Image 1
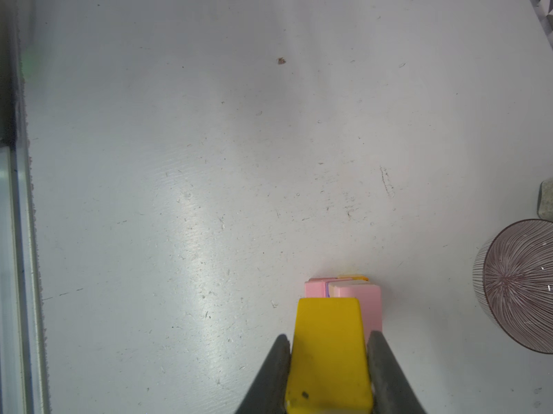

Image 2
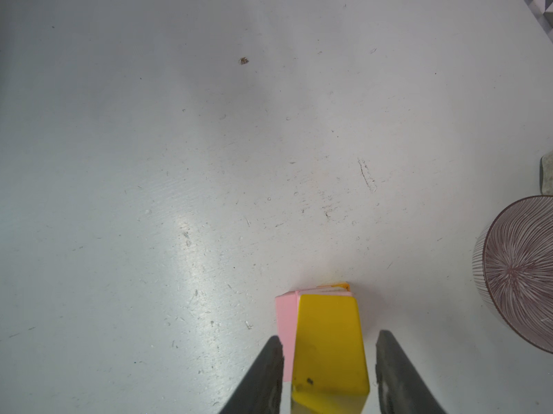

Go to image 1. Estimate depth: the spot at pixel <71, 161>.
Roughly 34.2 cm.

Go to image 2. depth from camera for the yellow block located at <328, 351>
Looks like 7.8 cm.

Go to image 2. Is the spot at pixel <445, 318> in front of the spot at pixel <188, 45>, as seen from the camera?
yes

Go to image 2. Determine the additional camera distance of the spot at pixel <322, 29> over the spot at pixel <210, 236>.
By about 4.8 cm.

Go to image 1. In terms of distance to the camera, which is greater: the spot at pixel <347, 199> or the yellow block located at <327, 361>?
The spot at pixel <347, 199>, it's more distant.

